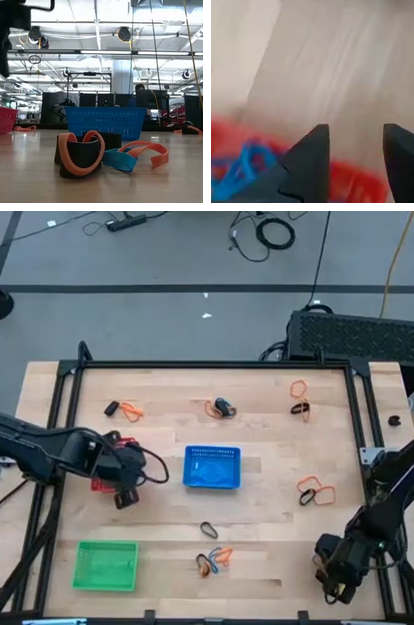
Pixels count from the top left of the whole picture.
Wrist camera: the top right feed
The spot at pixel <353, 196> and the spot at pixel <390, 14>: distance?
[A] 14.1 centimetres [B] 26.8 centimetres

[A] 14.1 centimetres

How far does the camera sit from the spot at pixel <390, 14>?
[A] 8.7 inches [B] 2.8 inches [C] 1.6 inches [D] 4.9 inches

[A] 8.7 inches

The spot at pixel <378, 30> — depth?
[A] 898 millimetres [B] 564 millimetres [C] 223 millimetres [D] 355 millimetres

[C] 223 millimetres

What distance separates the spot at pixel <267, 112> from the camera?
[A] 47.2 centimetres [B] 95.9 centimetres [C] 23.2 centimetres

[C] 23.2 centimetres

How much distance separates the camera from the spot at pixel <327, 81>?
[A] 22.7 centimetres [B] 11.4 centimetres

[A] 22.7 centimetres

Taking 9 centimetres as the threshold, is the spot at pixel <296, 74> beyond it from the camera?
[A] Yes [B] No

[A] Yes

